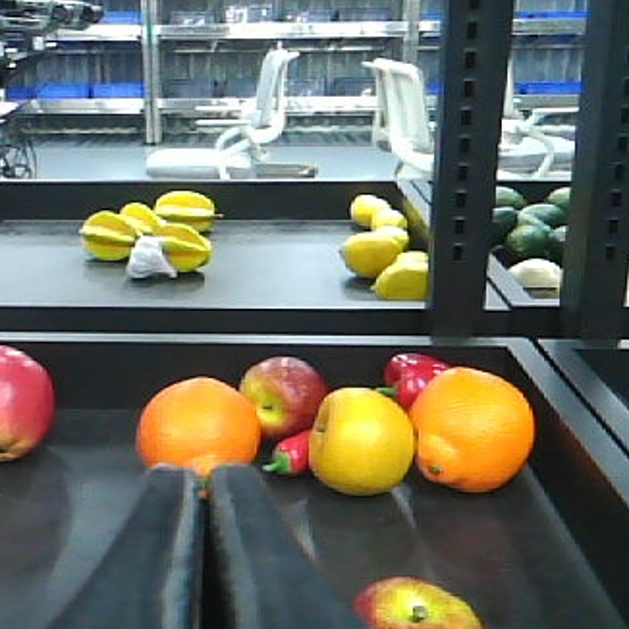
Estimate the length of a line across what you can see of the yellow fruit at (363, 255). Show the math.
Physical size ≈ 6.9 cm
Opposite edges: (350, 269), (386, 234)
Size in pixels = √((386 − 350)² + (269 − 234)²) = 50 px
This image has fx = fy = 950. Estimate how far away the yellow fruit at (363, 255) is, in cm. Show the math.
Depth = focal length × physical size / size in pixels = 950 × 6.9 / 50 = 131.1 cm
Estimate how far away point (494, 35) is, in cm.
83.1
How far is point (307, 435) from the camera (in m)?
0.790
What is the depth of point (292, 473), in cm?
77.2
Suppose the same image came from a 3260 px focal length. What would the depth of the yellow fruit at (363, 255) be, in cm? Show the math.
Depth = focal length × physical size / size in pixels = 3260 × 6.9 / 50 = 449.9 cm
